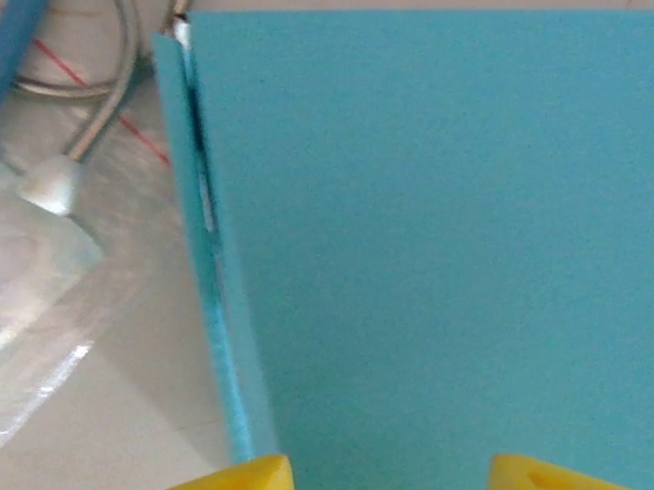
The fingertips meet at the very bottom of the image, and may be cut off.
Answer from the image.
**Question:** Is the stethoscope located at the right of the gripper, in this picture? Format: JSON
**Answer:** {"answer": false}

**Question:** How far forward until the jaws are level with the stethoscope? Measure in centimetres. A rough figure will do. Format: JSON
**Answer:** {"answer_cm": 4}

